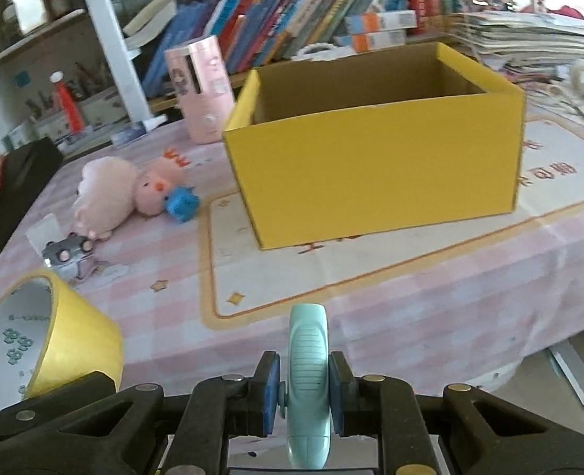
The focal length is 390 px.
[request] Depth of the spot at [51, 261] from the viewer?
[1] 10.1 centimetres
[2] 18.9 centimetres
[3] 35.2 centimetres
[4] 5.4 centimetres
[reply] 3
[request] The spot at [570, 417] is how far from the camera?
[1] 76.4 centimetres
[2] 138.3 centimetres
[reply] 1
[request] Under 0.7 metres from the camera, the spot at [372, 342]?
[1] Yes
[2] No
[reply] 1
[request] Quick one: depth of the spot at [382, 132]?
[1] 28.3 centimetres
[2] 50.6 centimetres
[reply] 1
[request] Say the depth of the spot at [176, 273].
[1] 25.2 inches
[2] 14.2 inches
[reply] 2
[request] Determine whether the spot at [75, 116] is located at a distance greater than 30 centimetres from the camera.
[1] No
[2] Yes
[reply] 2
